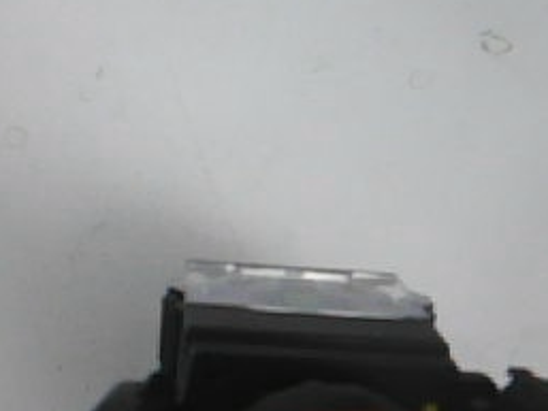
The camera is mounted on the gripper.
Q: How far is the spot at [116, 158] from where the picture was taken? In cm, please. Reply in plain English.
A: The camera sees the spot at [116, 158] at a depth of 26.5 centimeters.
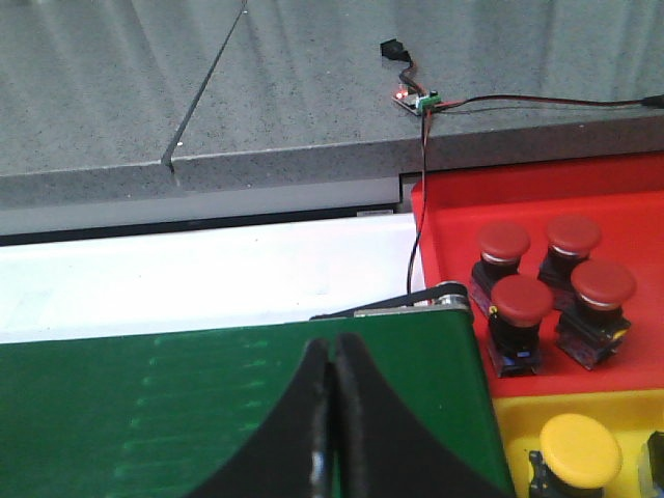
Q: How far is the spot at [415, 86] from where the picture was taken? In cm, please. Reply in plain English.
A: The camera sees the spot at [415, 86] at a depth of 49.8 centimeters.
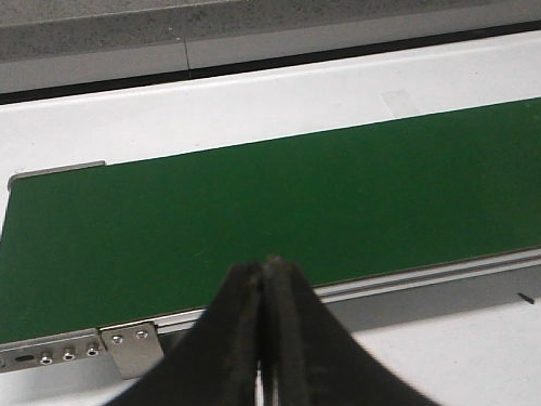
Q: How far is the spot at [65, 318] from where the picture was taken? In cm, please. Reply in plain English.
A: The camera sees the spot at [65, 318] at a depth of 34.7 centimeters.
